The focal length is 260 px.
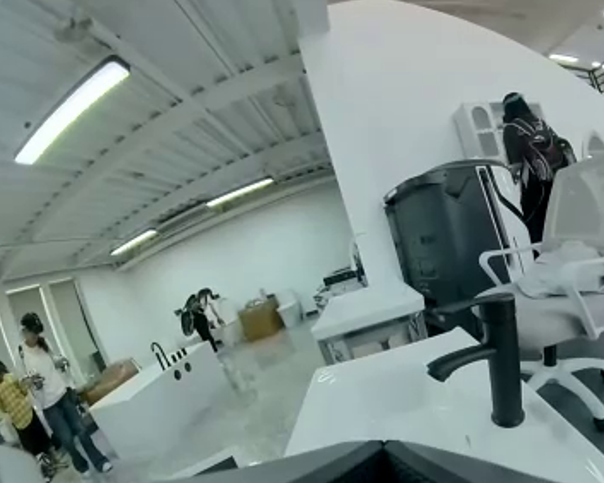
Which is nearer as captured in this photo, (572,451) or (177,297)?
(572,451)

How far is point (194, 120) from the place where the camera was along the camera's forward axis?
253.1 cm

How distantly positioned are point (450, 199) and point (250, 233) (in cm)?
469.8

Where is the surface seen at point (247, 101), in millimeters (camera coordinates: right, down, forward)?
(-618, -1462, 2807)

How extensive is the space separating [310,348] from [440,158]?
2.89 m

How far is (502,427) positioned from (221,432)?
2547mm

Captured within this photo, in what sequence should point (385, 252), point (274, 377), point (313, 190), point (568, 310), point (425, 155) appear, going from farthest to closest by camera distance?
point (313, 190) > point (274, 377) > point (425, 155) > point (385, 252) > point (568, 310)

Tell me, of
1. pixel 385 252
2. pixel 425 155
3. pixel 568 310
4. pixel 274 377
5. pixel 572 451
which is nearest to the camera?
pixel 572 451

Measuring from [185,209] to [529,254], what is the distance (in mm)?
5345

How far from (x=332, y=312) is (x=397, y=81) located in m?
2.44

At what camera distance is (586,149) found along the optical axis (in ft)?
6.18

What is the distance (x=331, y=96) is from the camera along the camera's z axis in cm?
174.7

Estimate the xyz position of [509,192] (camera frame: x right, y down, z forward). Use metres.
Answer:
(1.085, -0.338, 1.148)

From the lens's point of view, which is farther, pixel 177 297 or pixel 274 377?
pixel 177 297

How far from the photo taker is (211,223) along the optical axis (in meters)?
5.54

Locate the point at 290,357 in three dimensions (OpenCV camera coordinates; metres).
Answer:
(-0.225, 1.555, 3.389)

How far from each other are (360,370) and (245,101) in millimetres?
2953

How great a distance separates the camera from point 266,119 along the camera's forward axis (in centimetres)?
321.9

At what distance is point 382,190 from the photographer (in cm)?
169.4

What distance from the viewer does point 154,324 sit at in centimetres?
578.0

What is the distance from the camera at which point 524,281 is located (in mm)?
669

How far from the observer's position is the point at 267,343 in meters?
4.51

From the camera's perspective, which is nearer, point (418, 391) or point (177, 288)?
point (418, 391)
